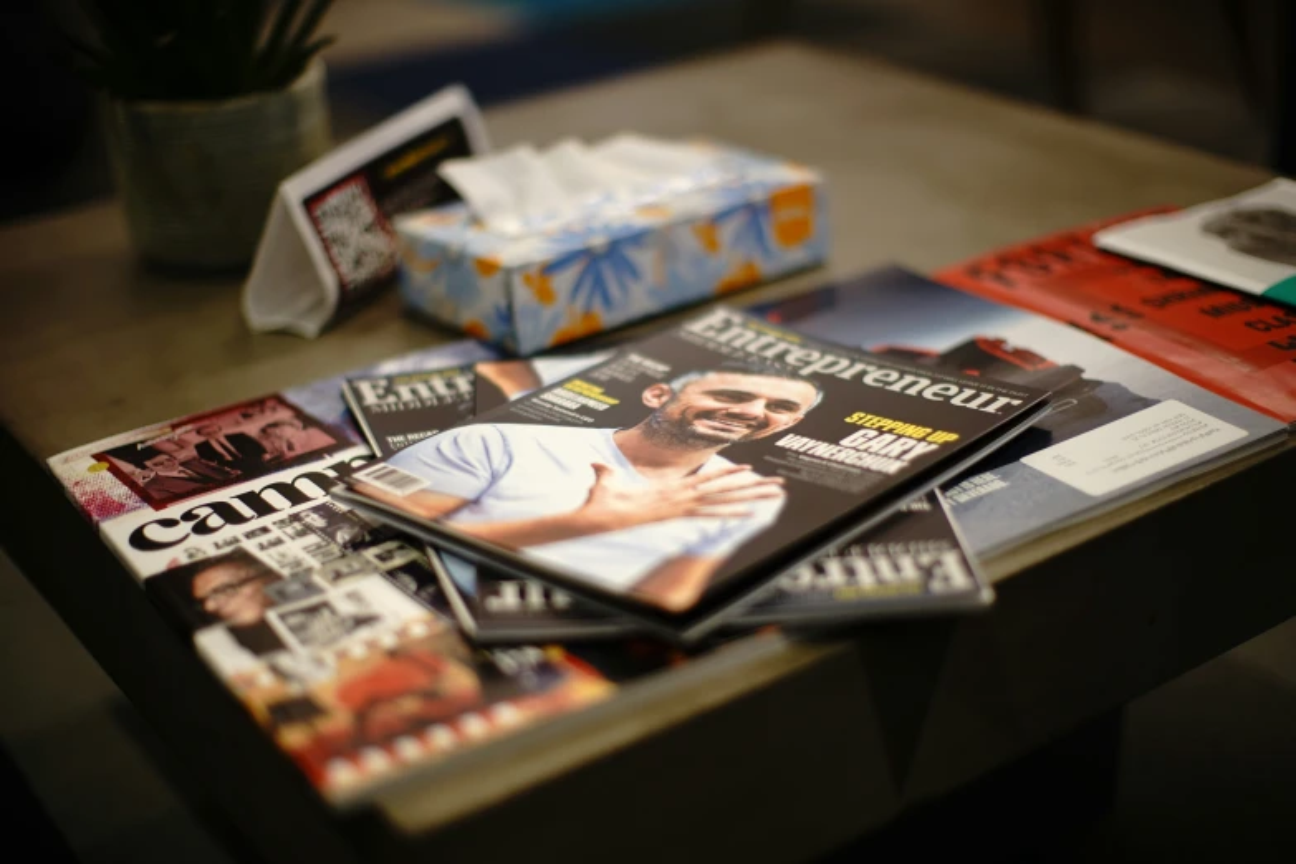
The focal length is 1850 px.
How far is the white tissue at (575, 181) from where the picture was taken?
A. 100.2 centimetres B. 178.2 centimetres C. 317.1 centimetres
A.
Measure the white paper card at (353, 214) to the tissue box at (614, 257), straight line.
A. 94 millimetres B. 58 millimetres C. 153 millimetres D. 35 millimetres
C.
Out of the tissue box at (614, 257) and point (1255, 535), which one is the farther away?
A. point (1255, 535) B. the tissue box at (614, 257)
B.
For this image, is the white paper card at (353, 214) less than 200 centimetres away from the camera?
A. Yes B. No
A.
